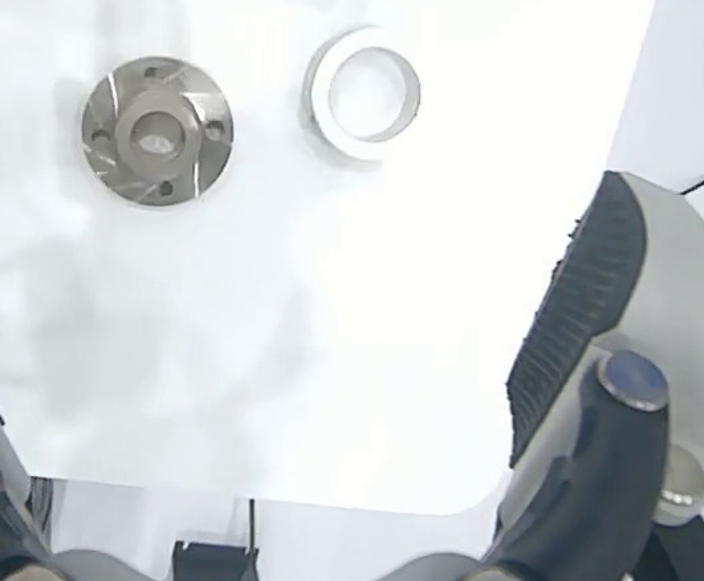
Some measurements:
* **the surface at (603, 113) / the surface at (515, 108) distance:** 4.3 cm
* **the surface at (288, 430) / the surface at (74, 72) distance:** 17.5 cm
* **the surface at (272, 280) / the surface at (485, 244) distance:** 9.4 cm
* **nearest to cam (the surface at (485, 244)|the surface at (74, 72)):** the surface at (74, 72)
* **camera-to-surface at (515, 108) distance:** 27.2 cm
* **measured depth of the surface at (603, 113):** 28.4 cm
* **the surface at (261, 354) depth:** 28.3 cm
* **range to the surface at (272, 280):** 27.2 cm
